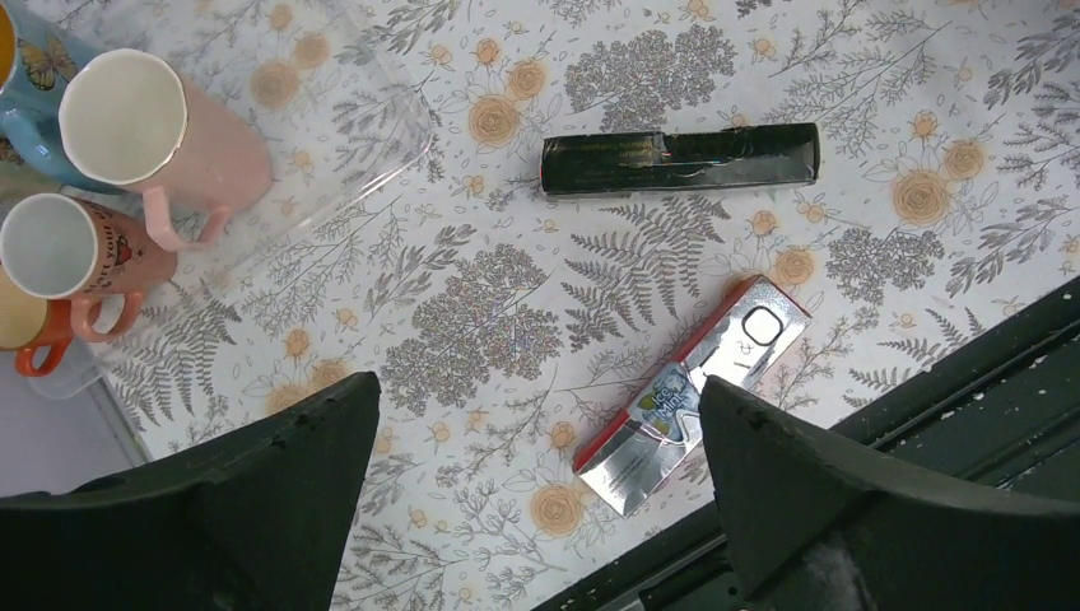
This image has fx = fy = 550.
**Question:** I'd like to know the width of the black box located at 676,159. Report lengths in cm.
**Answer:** 3.8 centimeters

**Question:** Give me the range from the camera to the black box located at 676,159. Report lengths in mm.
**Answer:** 371 millimeters

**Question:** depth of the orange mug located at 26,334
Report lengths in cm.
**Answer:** 39.0 centimeters

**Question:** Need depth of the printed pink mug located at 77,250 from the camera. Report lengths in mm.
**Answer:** 373 millimeters

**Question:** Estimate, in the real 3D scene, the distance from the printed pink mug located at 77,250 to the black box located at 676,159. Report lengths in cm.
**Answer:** 41.7 centimeters

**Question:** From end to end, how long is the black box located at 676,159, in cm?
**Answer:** 18.7 centimeters

